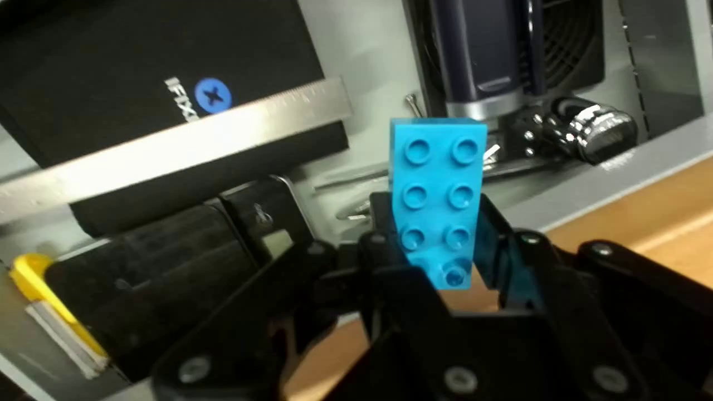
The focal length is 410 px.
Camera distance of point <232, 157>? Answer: 297 millimeters.
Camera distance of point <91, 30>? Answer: 262 millimeters.
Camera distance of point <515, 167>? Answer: 332 millimeters.
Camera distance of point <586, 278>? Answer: 115 millimeters.
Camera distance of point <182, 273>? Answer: 335 millimeters.
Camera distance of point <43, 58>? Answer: 264 millimeters.
